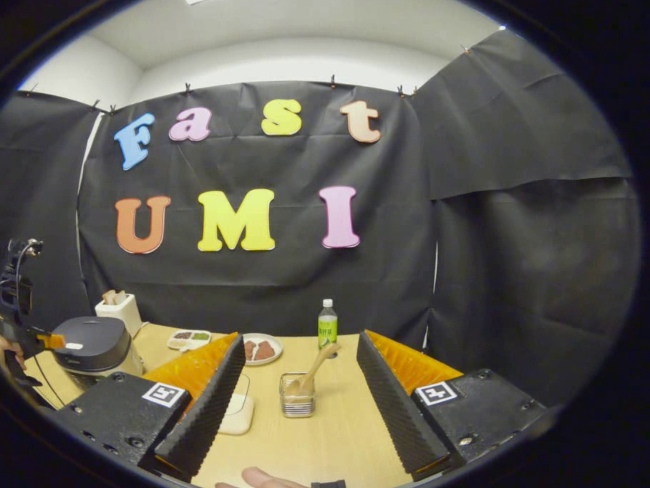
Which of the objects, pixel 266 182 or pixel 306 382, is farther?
pixel 266 182

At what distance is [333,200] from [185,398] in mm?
998

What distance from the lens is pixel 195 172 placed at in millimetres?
907

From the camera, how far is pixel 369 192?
1015mm

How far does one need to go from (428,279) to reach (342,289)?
42.2cm

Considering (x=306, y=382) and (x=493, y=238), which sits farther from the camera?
(x=493, y=238)

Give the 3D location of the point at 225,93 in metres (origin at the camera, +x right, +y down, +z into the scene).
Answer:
(-0.514, -0.955, 0.907)

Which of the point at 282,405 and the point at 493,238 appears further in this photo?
the point at 493,238

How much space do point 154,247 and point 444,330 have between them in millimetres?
1412

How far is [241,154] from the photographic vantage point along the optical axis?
0.95m

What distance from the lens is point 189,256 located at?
880 mm

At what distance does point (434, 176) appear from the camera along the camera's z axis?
0.98 m

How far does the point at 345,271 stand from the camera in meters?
1.00

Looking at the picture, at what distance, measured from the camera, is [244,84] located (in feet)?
3.05

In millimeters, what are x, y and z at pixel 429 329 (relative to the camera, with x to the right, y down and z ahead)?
(538, 478, 984)

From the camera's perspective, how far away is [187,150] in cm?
88.2

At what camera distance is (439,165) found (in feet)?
3.06

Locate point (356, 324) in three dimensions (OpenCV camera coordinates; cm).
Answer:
(15.5, 42.0, 98.9)

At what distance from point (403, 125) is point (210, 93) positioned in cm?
108.6

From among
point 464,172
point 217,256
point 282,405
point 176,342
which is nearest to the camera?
point 282,405

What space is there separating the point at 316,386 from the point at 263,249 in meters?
0.68

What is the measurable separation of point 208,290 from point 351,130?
3.677 ft

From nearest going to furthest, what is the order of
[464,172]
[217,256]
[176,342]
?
[176,342] → [464,172] → [217,256]
